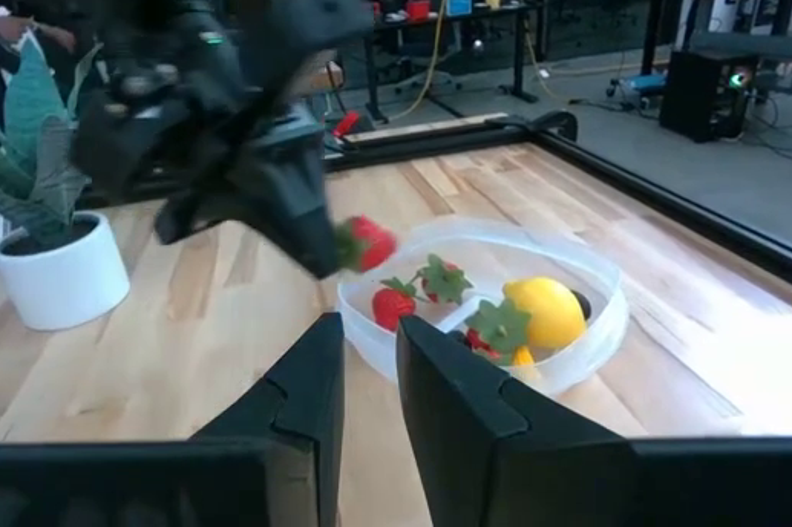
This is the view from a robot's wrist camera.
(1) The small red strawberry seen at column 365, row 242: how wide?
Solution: ~0.033 metres.
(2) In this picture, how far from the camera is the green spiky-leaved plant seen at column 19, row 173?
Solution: ~0.394 metres.
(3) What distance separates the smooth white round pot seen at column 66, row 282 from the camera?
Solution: ~0.422 metres.
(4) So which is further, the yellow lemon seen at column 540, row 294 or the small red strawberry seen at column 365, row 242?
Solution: The yellow lemon.
